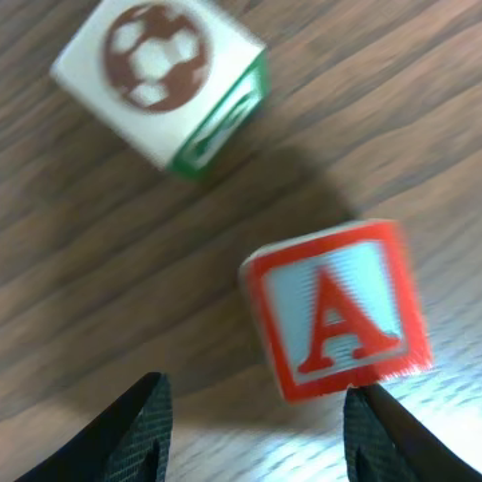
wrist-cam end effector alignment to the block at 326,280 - 1.5 centimeters right; 2.8 centimeters up
